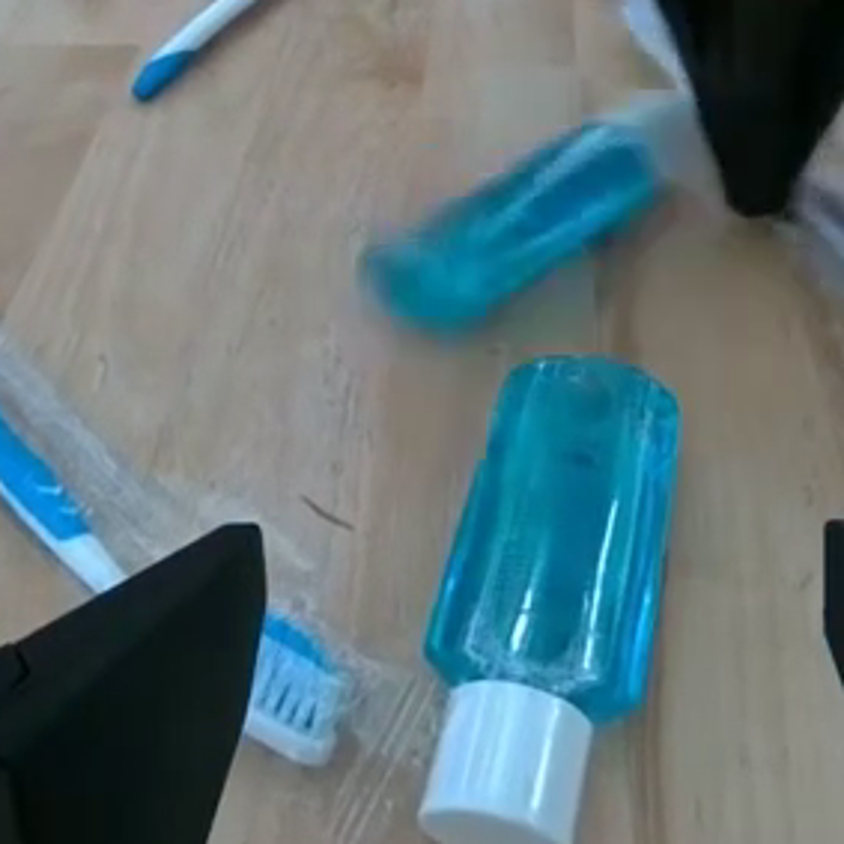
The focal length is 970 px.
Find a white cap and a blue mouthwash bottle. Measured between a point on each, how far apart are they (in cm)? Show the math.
White cap: at (514, 744), depth ≈ 13.8 cm
Blue mouthwash bottle: at (541, 630), depth ≈ 15.1 cm
Difference across the image ≈ 1.4 cm
Depth difference = 15.1 - 13.8 = 1.3 cm
Total distance = √(difference across the image² + depth difference²) = √(1.4² + 1.3²) = 1.9 cm
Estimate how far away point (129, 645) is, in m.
0.074
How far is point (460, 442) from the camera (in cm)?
19.9
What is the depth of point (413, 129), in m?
0.274
